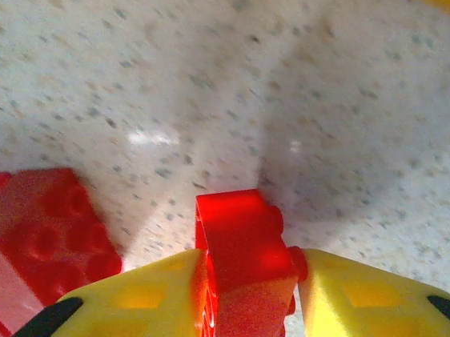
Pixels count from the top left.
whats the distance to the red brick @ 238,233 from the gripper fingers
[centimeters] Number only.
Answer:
1.3
